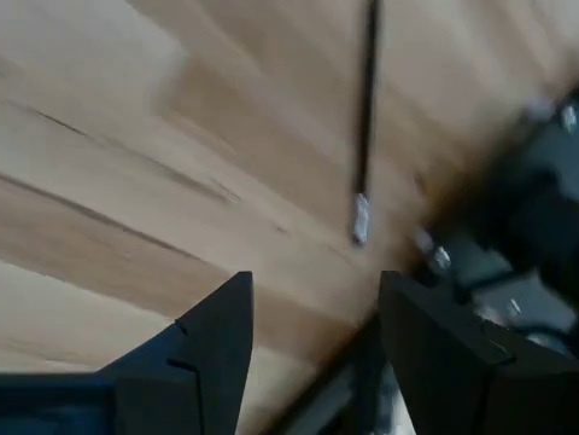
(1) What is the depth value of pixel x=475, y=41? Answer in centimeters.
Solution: ~21.8 centimetres
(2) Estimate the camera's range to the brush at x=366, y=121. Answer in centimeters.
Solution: ~21.9 centimetres
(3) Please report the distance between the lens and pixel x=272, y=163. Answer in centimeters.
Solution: ~21.1 centimetres
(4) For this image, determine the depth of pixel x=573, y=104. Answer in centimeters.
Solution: ~25.2 centimetres
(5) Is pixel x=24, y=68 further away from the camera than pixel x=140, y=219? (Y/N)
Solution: N
